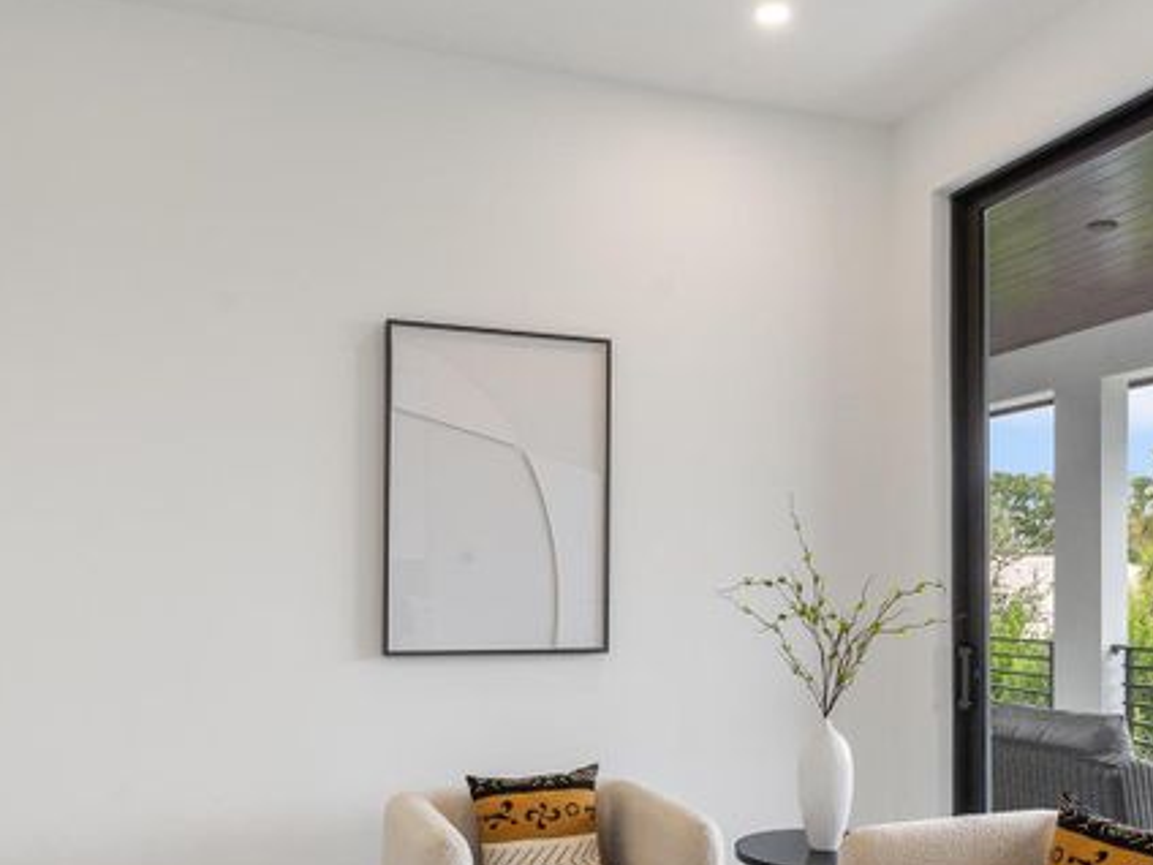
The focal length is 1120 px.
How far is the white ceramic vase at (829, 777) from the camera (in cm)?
306.4
